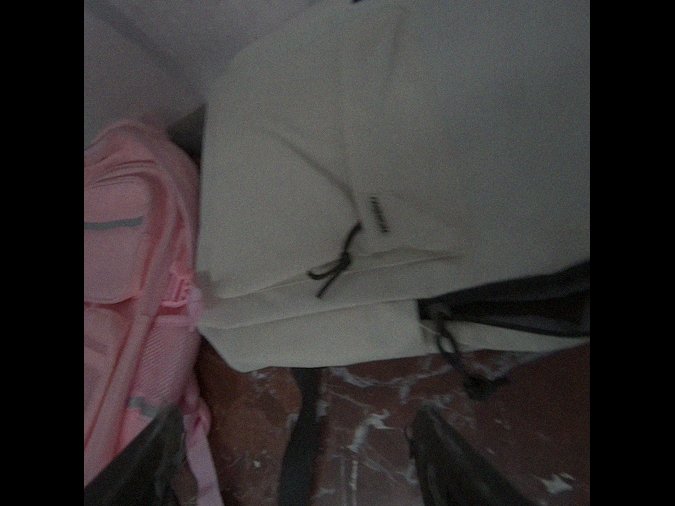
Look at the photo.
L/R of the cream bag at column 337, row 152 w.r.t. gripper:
Right.
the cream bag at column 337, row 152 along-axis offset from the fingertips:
20.1 cm.
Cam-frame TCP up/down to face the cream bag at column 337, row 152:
Up.
